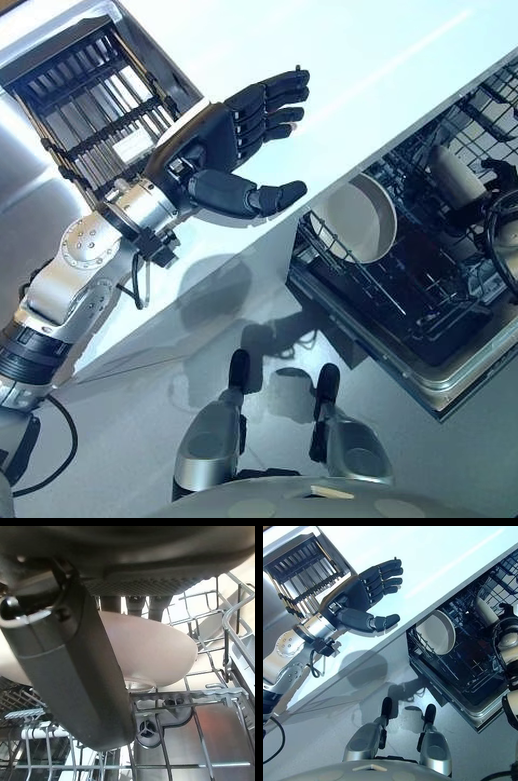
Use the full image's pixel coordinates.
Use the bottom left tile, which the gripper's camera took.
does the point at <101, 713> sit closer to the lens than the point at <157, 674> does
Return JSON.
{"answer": true}
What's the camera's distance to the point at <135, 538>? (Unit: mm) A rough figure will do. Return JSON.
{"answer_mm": 45}
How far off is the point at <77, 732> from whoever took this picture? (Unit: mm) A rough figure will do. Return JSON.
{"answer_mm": 76}
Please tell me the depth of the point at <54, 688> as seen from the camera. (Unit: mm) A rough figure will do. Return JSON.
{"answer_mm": 59}
